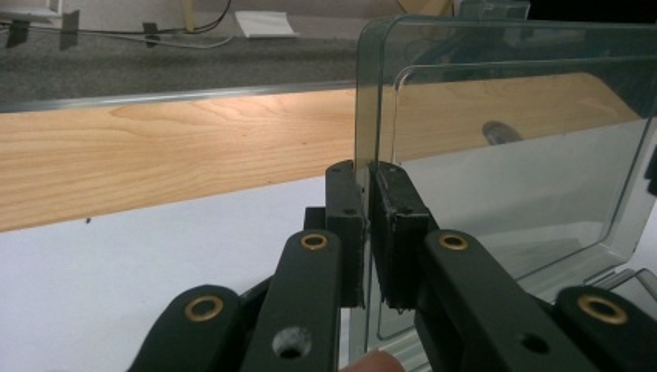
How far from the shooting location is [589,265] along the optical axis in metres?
0.210

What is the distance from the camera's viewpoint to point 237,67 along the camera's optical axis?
1.321m

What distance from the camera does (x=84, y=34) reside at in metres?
1.226

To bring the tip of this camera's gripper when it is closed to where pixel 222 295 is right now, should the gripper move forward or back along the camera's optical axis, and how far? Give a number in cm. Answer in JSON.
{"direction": "back", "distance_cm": 4.9}

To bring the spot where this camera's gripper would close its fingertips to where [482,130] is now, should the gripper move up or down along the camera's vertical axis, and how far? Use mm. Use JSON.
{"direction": "up", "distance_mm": 29}

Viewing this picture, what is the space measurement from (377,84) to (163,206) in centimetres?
14.6

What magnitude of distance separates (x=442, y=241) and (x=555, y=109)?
0.148m

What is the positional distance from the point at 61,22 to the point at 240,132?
1.446 m

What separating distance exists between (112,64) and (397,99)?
137.3 centimetres

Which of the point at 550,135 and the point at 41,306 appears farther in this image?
the point at 550,135

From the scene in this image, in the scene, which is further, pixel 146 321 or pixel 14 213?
pixel 14 213

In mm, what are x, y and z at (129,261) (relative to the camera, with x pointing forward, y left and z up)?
(172, 102, -39)

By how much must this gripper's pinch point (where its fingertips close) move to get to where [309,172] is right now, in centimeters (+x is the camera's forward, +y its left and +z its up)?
(14.7, 2.5, 1.2)

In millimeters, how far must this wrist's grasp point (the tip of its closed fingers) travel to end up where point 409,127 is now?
46

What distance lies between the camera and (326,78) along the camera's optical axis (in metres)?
1.416

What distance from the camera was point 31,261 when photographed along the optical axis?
161 mm

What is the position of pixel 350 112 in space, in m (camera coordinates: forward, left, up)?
(0.307, -0.020, 0.067)

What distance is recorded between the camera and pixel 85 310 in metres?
0.156

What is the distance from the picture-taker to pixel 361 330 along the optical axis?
0.120 metres

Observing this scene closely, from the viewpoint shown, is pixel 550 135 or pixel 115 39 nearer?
pixel 550 135

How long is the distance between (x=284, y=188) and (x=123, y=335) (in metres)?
0.115

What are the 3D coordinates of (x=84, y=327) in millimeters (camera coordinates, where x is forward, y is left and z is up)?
(152, 111, -64)

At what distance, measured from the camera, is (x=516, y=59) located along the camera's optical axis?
0.503 feet

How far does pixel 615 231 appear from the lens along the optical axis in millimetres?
218

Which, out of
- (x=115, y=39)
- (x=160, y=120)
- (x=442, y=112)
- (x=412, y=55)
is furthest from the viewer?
(x=115, y=39)

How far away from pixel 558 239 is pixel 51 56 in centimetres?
150.0

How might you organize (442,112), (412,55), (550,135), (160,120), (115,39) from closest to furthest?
1. (412,55)
2. (442,112)
3. (550,135)
4. (160,120)
5. (115,39)
